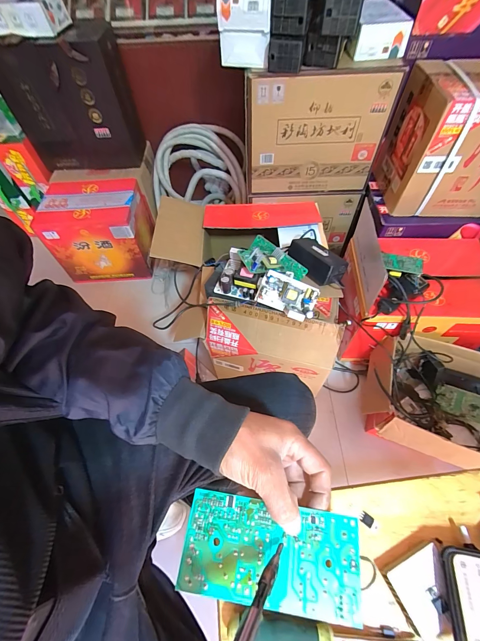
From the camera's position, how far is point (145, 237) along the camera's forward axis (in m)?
1.168

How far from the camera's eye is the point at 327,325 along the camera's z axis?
59.3 cm

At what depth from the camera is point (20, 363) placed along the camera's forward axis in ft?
0.912

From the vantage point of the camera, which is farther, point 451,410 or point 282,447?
point 451,410

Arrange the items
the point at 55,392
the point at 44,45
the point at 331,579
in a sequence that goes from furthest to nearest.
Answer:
1. the point at 44,45
2. the point at 55,392
3. the point at 331,579

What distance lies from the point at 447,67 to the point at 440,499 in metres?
0.894

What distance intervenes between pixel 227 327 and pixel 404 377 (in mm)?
594

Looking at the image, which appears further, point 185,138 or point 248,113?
point 185,138

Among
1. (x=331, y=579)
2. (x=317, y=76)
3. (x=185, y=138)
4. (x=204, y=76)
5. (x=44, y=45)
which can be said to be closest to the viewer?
(x=331, y=579)

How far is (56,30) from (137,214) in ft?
1.605

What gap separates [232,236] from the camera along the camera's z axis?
3.507 feet

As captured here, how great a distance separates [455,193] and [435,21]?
382mm

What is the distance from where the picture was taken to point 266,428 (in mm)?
254

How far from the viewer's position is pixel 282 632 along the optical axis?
0.722ft

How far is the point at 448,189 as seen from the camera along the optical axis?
76.8 cm

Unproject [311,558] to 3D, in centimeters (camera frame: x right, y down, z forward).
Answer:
(5.9, 20.0, 23.0)

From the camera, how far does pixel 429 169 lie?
72.6 cm

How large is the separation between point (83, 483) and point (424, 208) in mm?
1006

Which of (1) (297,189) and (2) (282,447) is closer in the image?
(2) (282,447)

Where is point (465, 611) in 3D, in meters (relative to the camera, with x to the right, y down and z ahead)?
(0.178, 0.231, 0.216)

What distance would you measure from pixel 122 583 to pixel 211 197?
1345mm

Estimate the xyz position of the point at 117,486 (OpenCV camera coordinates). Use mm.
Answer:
(-164, 224, 374)

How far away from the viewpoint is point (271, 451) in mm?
241
